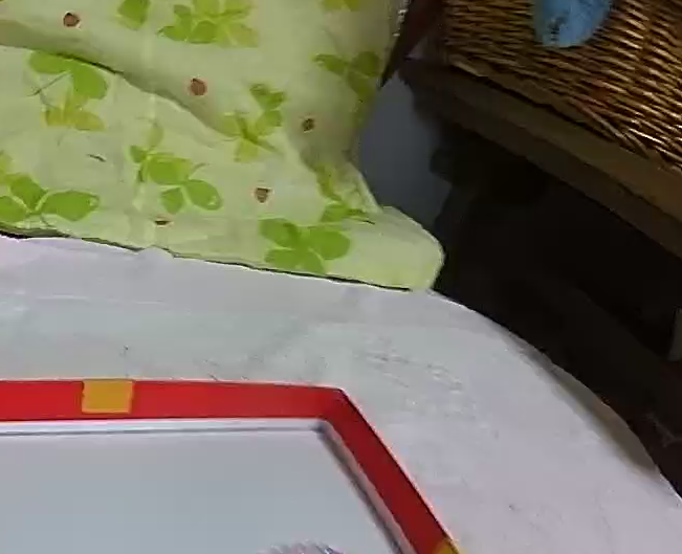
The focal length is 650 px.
Between the surface at (x=209, y=315) and the surface at (x=64, y=344), the distance is 4.8 in.
For the surface at (x=595, y=297) versus the surface at (x=64, y=344), the deeper object is the surface at (x=595, y=297).
The range from the camera to the surface at (x=209, y=315) is 18.5 in.
As the crow flies, the surface at (x=38, y=475) to the surface at (x=43, y=62) is 21.3 in.
The range from the camera to the surface at (x=38, y=475) is 9.8 in.
Relative to the camera, the surface at (x=570, y=301) sits at a depth of 40.4 in.
In the depth comparison of the surface at (x=24, y=425) and the surface at (x=43, y=62), the closer one is the surface at (x=24, y=425).
